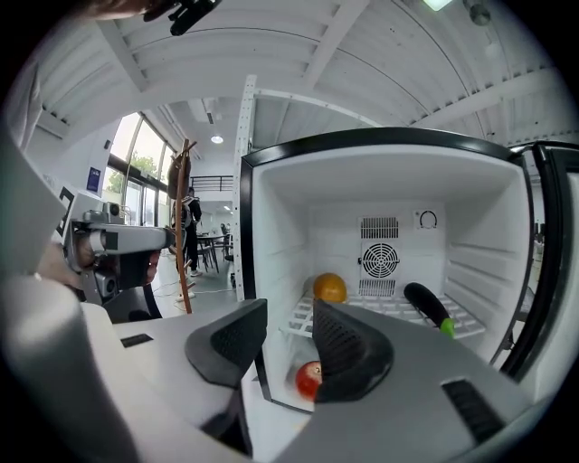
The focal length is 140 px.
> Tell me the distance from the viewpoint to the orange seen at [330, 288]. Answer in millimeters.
248
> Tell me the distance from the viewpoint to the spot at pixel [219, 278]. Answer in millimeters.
2714
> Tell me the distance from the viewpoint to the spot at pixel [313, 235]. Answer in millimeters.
343
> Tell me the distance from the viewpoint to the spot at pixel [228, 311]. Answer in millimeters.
73
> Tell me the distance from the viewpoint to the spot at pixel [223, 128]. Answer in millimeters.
3876
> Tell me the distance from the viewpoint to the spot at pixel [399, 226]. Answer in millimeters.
264
